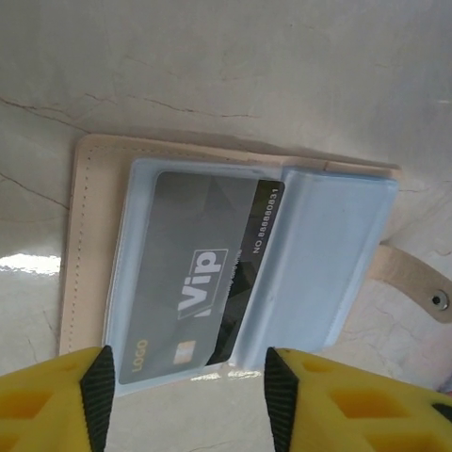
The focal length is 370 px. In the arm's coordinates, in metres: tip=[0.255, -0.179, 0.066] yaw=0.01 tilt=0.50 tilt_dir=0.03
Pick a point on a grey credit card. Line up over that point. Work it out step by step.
Grey credit card: pixel (197, 273)
Where the gripper would land: (130, 286)
Error right in the picture ~ 0.025 m
Error up in the picture ~ -0.002 m
Picture right, in the arm's axes = (cos(yaw), sin(yaw)) = (cos(0.01), sin(0.01)) = (1.000, 0.010)
Picture up, in the arm's axes = (-sin(yaw), cos(yaw)) = (-0.010, 1.000)
Move = error right * picture right + error up * picture up = 0.025 * (1.000, 0.010) + (-0.002) * (-0.010, 1.000) = (0.025, -0.002) m
Target = tip + move = (0.255, -0.179) + (0.025, -0.002) = (0.280, -0.181) m
Distance to move = sqrt(0.025**2 + (-0.002)**2) = 0.025 m
Lined up already (within 0.02 m)? 0.025 >= 0.02, so no
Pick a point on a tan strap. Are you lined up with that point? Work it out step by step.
Tan strap: pixel (418, 283)
Where the gripper would land: (130, 286)
Error right in the picture ~ 0.151 m
Error up in the picture ~ -0.039 m
Picture right, in the arm's axes = (cos(yaw), sin(yaw)) = (cos(0.01), sin(0.01)) = (1.000, 0.010)
Picture up, in the arm's axes = (-sin(yaw), cos(yaw)) = (-0.010, 1.000)
Move = error right * picture right + error up * picture up = 0.151 * (1.000, 0.010) + (-0.039) * (-0.010, 1.000) = (0.151, -0.037) m
Target = tip + move = (0.255, -0.179) + (0.151, -0.037) = (0.406, -0.216) m
Distance to move = sqrt(0.151**2 + (-0.037)**2) = 0.155 m
Lined up (within 0.02 m)? 0.155 >= 0.02, so no
